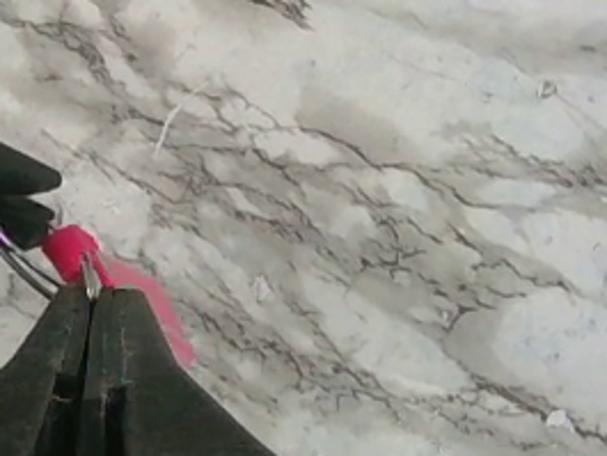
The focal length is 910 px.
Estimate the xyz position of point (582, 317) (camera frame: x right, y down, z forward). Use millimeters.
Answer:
(107, 35, 378)

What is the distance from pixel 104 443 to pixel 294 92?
0.316 m

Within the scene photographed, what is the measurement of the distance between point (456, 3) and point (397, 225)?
102mm

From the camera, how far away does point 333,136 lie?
388 mm

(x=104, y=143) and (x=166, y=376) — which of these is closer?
(x=166, y=376)

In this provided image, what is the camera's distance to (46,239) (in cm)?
16.7

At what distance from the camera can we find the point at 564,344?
0.376 m

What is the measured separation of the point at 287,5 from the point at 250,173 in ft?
0.255

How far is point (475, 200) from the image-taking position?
0.386 m

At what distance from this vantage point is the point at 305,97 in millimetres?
391

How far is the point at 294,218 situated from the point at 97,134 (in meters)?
0.092

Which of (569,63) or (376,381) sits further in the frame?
(569,63)

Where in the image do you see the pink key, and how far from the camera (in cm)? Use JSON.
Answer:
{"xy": [69, 250], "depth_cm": 16.9}

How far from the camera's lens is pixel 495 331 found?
37.5 centimetres

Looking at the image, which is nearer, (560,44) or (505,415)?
(505,415)

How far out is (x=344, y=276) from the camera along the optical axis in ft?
1.235

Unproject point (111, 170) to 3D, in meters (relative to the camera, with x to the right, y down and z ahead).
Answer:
(-0.083, -0.024, 0.380)

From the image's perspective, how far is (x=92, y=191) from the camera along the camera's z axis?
0.378m
